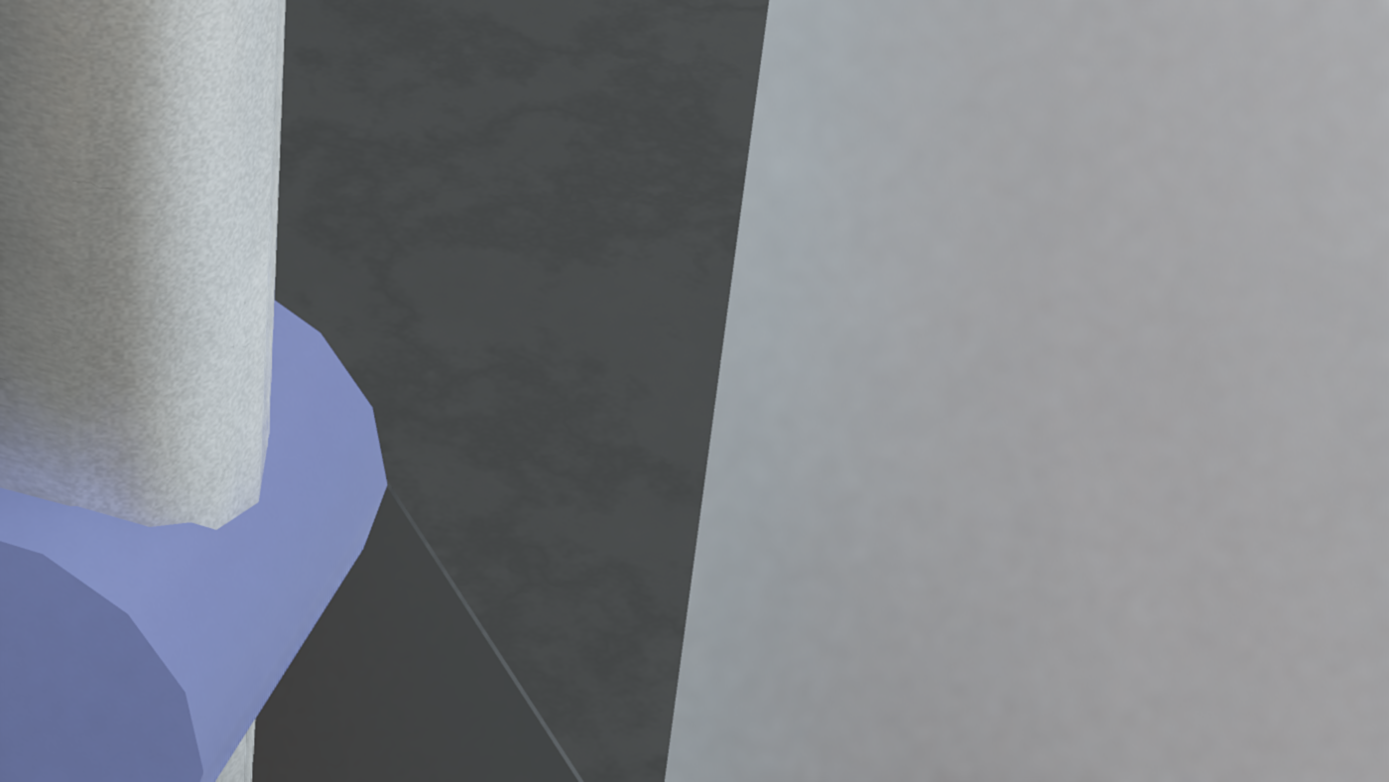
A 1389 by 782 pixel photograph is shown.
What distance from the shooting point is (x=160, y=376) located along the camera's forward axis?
0.701 metres

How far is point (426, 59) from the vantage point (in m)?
2.768

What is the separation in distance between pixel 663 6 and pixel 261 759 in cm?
188.2

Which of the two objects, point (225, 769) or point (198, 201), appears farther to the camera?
point (225, 769)

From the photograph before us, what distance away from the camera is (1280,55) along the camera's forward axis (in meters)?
0.982

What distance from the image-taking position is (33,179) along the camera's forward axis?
2.224ft

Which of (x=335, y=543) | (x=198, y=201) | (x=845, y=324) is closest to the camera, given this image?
(x=198, y=201)

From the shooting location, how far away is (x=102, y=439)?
70.6 cm

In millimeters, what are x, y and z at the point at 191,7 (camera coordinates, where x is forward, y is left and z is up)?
(664, 69, 52)

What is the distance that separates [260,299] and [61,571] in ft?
0.161

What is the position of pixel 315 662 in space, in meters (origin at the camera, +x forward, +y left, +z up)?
(1.000, 0.078, -0.056)

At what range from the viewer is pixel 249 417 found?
0.723m

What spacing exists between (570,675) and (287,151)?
1.454 feet

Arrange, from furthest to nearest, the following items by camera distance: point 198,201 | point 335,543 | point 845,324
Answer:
point 845,324 → point 335,543 → point 198,201

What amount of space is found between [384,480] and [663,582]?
166.7cm

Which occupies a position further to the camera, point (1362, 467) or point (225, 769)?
point (1362, 467)

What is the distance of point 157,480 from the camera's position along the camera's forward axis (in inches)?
28.08

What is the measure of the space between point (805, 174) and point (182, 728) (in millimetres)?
498

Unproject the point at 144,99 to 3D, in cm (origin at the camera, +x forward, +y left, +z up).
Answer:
(66.9, 7.6, 4.0)

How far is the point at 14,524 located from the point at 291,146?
78.41 inches

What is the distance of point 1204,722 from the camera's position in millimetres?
1068

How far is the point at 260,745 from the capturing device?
3.213 ft
